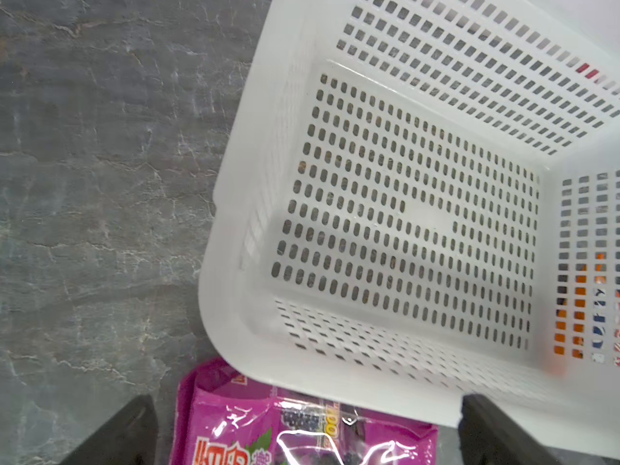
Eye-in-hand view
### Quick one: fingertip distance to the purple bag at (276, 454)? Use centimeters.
approximately 9.2 cm

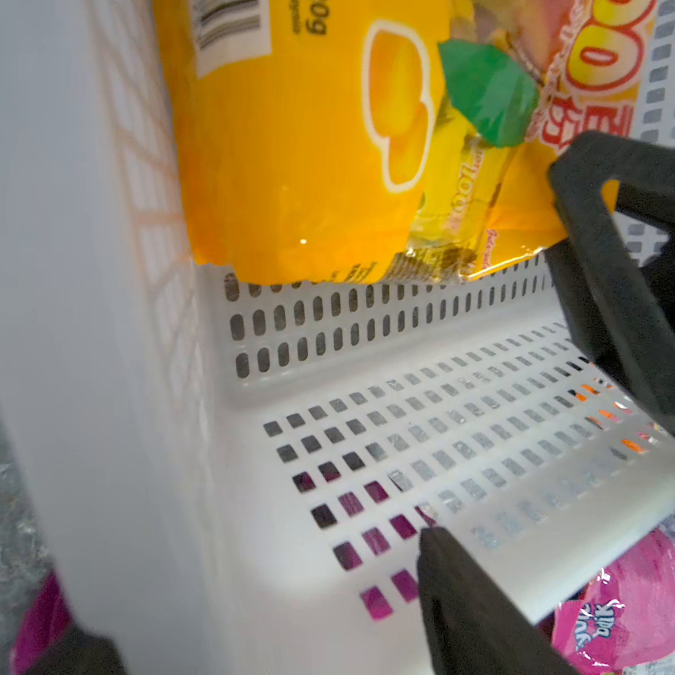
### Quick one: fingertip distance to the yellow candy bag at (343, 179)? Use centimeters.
approximately 8.7 cm

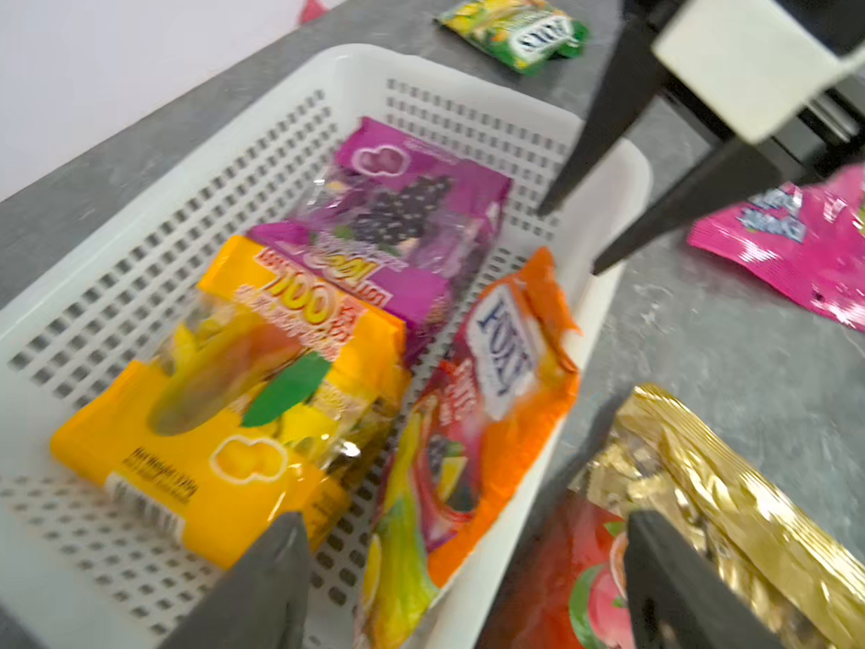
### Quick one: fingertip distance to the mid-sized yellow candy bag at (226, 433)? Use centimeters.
approximately 18.7 cm

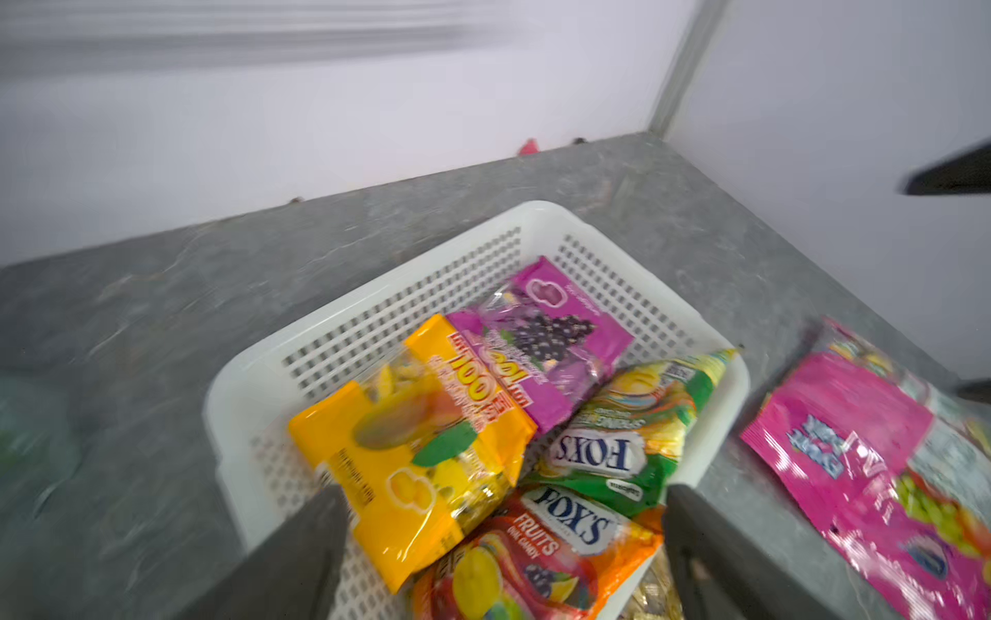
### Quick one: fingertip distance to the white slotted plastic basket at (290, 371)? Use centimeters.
approximately 23.4 cm

